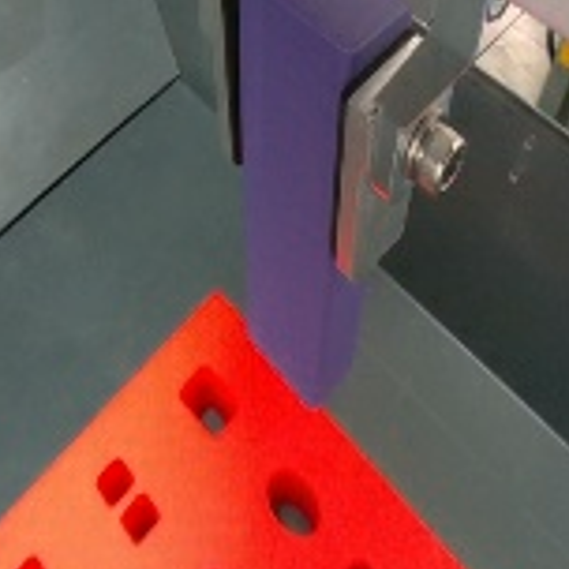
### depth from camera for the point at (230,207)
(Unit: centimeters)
51.8

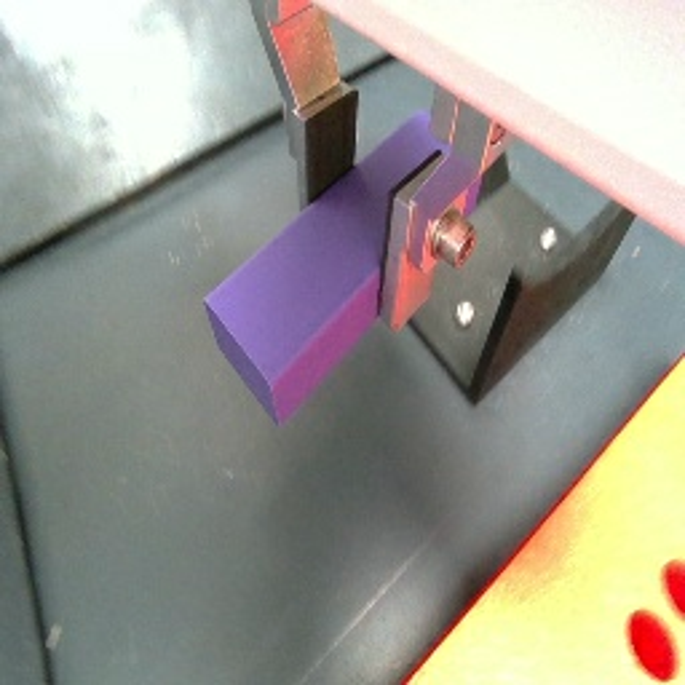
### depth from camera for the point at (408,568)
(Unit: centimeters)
18.6

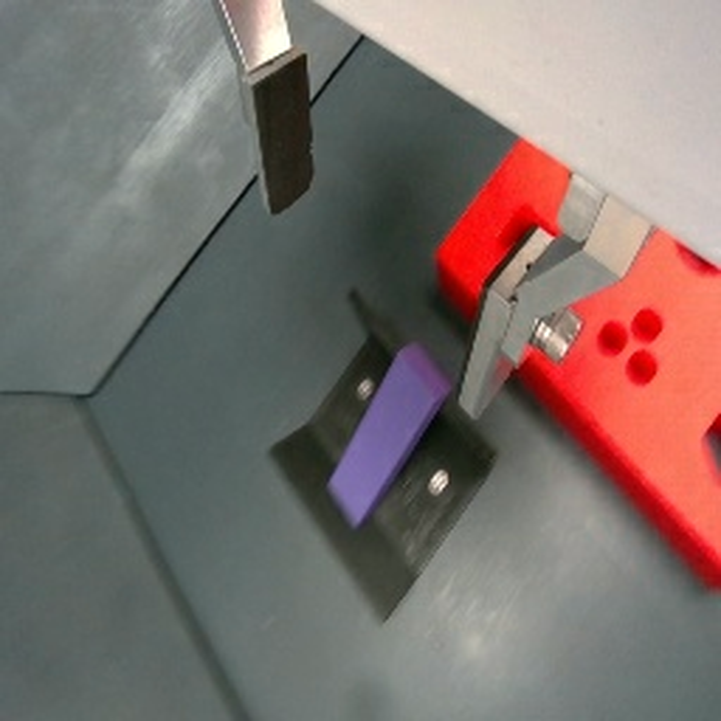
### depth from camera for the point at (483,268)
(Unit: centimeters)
29.3

